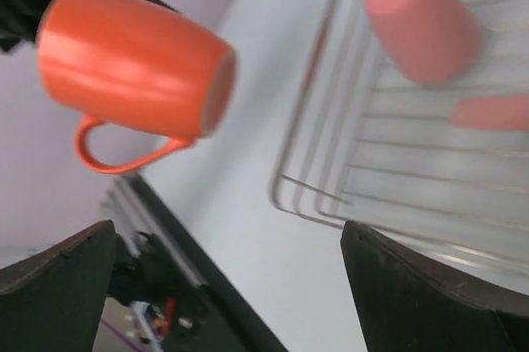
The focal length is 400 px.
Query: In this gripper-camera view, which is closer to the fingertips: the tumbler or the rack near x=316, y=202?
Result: the tumbler
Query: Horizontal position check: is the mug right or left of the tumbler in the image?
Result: left
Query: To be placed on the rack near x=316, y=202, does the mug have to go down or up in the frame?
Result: down
